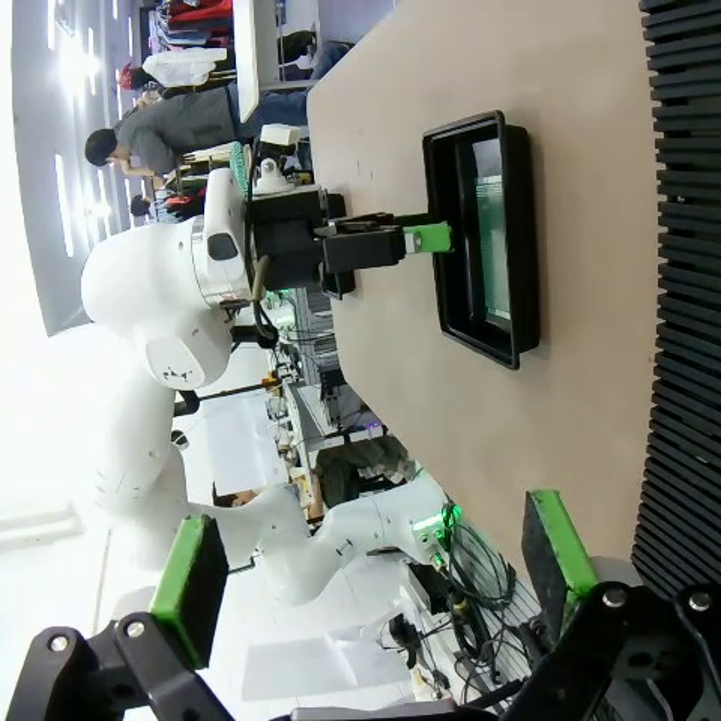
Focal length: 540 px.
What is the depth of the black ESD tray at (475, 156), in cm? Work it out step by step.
True size ≈ 19.3 cm
Opposite edges: (474, 116), (494, 360)
Size in pixels = √((494 − 474)² + (360 − 116)²) = 245 px
Distance from the camera = focal length × true size / size in pixels = 540 × 19.3 / 245 = 42.5 cm
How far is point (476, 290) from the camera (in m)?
0.490
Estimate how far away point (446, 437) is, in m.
0.643
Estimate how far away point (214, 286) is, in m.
0.426
